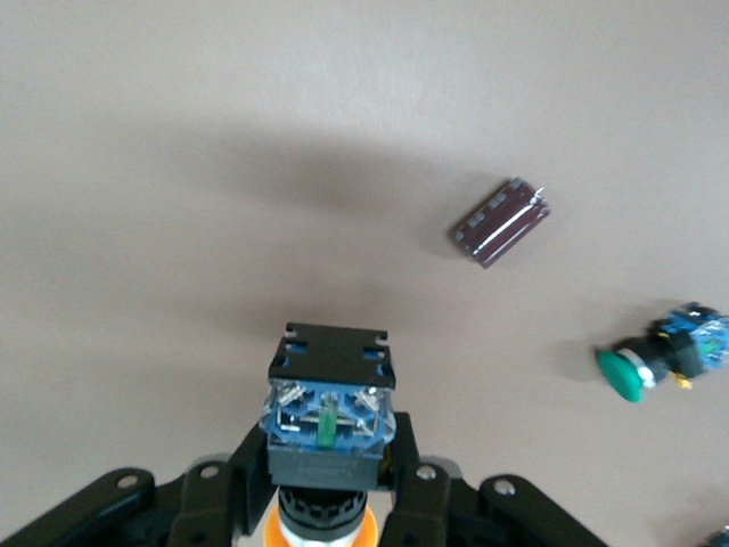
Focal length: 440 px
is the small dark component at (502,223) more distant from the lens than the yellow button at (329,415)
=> yep
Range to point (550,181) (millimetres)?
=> Approximately 275 millimetres.
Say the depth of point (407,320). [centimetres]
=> Around 30.1 centimetres.
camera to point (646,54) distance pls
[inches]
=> Somewhere near 10.0 inches.
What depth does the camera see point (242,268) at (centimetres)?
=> It's 28.5 centimetres away.
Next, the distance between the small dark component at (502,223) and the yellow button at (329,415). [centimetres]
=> Estimated: 17.6 centimetres.
